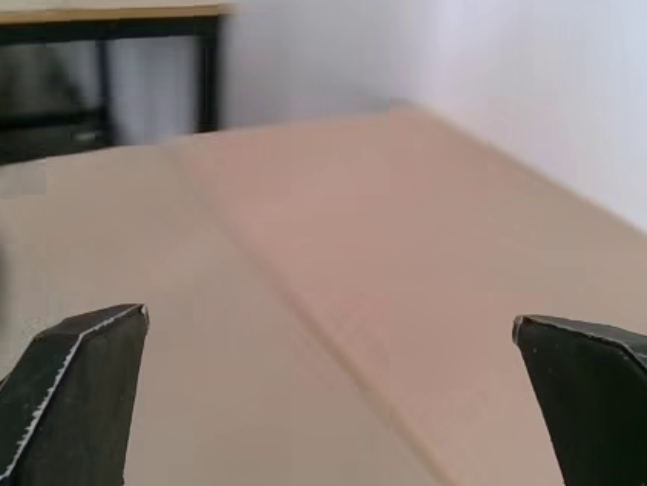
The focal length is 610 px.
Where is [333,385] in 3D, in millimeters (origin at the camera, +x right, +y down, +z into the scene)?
(6, 94, 399)

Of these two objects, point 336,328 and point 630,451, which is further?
point 336,328

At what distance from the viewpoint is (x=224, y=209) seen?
1.899ft

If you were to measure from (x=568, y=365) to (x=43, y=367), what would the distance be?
72 millimetres

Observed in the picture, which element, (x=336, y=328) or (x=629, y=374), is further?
(x=336, y=328)

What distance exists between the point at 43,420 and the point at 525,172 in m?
0.741

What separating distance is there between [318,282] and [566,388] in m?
0.405

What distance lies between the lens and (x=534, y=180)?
0.722 metres

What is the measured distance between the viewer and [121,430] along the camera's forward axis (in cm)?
8.8

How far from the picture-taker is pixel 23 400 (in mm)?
63

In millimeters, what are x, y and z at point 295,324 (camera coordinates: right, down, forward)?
(-21, 60, 448)

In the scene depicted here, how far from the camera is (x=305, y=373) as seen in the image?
15.93 inches

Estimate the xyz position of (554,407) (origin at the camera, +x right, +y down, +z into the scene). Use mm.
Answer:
(35, 25, 94)

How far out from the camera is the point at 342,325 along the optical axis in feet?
1.484

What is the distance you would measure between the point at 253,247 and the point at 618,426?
0.461 meters

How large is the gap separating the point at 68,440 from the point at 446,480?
31.8cm

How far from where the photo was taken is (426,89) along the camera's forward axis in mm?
880

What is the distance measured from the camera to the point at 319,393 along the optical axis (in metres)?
0.391

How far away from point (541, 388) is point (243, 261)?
0.422m

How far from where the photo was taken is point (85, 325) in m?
0.082
